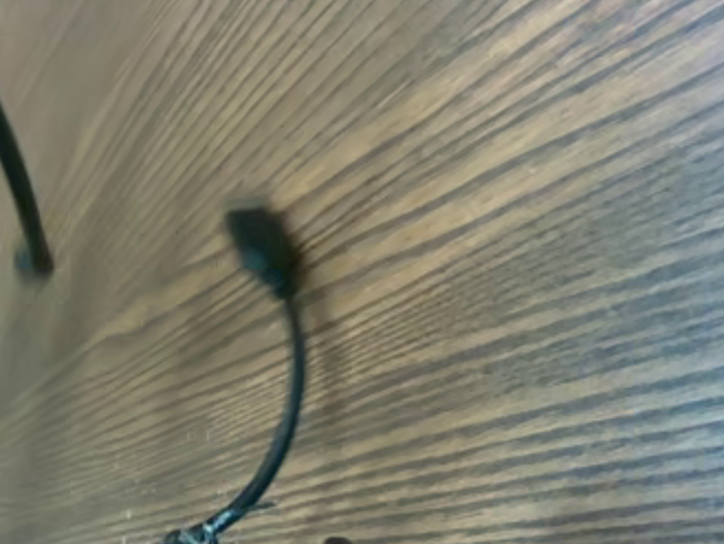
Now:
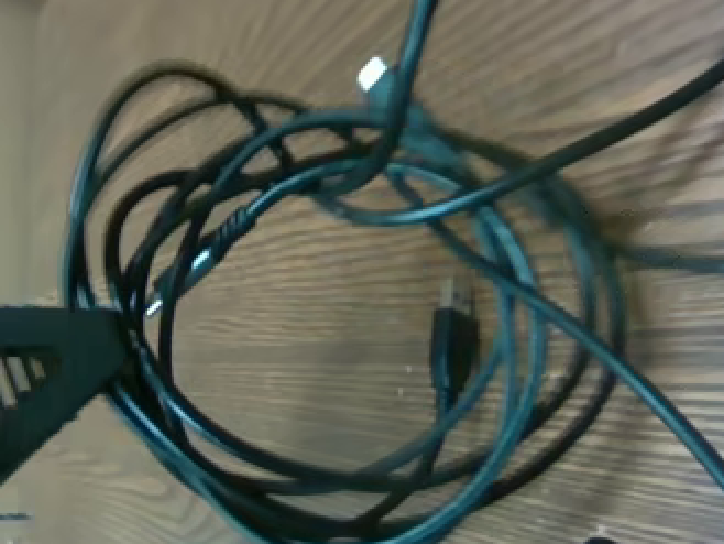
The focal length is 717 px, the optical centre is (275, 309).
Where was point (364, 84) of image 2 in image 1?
hidden
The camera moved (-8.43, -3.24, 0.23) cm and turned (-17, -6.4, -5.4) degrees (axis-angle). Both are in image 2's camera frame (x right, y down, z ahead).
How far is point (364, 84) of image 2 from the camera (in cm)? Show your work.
In image 1: hidden, so can't triangulate
Depth by eye ≈ 32.8 cm
